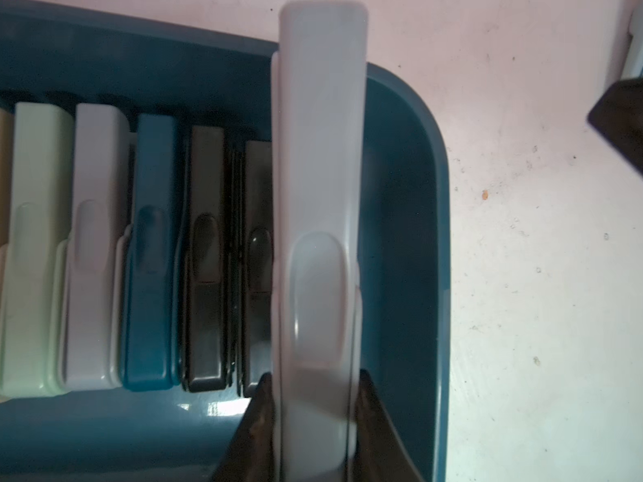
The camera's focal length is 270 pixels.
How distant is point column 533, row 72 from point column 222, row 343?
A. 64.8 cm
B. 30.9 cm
B. 30.9 cm
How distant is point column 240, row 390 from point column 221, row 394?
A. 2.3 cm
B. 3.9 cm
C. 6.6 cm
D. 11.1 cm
B. 3.9 cm
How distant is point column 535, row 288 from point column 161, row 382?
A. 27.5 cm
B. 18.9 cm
A. 27.5 cm
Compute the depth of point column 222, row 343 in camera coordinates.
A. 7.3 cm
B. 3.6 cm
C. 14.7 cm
C. 14.7 cm
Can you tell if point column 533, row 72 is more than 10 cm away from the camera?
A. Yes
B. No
A. Yes
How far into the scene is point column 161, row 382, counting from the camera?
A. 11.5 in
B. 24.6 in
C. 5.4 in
C. 5.4 in
